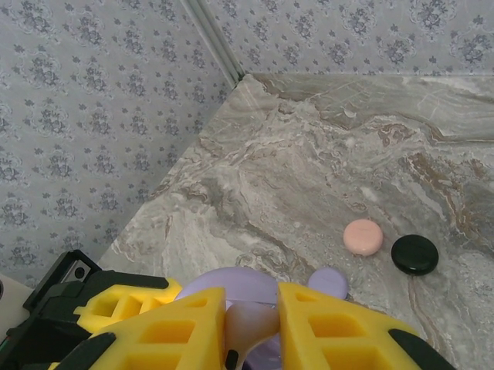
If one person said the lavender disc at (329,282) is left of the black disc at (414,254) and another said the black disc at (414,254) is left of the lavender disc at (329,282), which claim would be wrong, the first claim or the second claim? The second claim.
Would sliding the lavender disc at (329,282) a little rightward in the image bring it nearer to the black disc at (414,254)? Yes.
